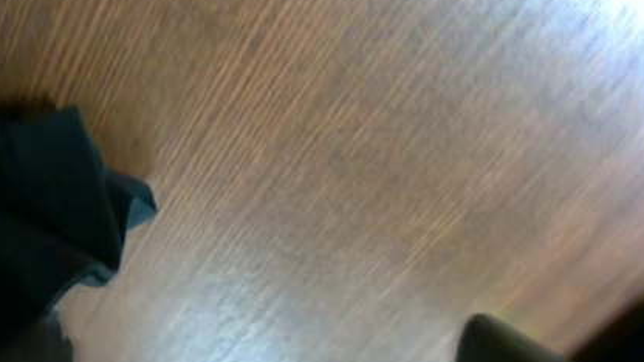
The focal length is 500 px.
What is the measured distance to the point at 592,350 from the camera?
0.935 ft

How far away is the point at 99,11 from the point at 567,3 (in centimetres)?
14.9

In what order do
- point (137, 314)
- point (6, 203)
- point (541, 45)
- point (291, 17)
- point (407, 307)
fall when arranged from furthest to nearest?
point (407, 307) → point (137, 314) → point (541, 45) → point (291, 17) → point (6, 203)

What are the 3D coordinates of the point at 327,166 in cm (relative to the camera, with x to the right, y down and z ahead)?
(0.1, -0.6, 18.6)

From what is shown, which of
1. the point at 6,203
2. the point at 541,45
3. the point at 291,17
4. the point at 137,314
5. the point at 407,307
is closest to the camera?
the point at 6,203

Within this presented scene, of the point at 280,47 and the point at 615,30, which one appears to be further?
the point at 615,30

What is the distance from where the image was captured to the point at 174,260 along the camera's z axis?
0.196 m

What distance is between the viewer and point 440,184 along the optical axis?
202 millimetres

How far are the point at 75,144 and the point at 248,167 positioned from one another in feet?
0.213

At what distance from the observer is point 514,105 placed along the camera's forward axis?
18.9 cm

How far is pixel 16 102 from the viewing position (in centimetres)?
14.9

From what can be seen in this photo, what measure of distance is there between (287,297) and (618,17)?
0.161 meters

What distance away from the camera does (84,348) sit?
21.2 cm

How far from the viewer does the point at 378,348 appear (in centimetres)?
25.0

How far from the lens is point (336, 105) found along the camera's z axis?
0.174 meters

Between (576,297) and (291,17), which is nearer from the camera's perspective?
(291,17)

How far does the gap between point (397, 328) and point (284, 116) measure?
12.6 cm

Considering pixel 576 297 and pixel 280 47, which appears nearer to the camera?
pixel 280 47

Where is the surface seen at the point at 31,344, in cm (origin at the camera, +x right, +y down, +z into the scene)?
(-4.7, 2.6, 7.7)

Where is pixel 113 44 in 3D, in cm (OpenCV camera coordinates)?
(-6.4, -4.2, 14.6)

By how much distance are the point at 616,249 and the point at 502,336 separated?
0.189 meters

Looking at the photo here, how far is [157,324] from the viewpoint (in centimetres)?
21.3

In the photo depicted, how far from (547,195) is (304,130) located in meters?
0.108
